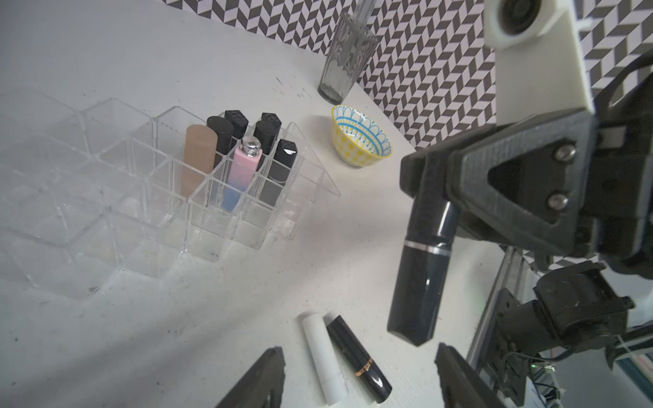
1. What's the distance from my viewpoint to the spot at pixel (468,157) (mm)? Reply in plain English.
From the lens, the spot at pixel (468,157) is about 89 mm away.
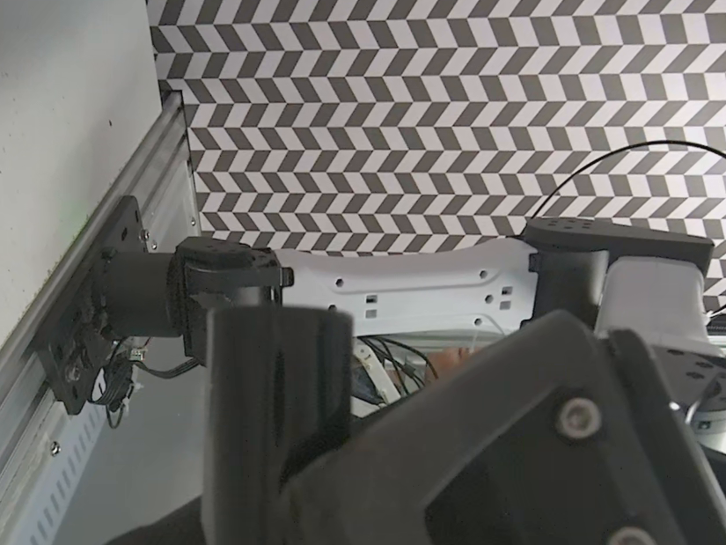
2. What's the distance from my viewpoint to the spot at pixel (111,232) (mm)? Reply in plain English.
From the lens, the spot at pixel (111,232) is about 477 mm away.
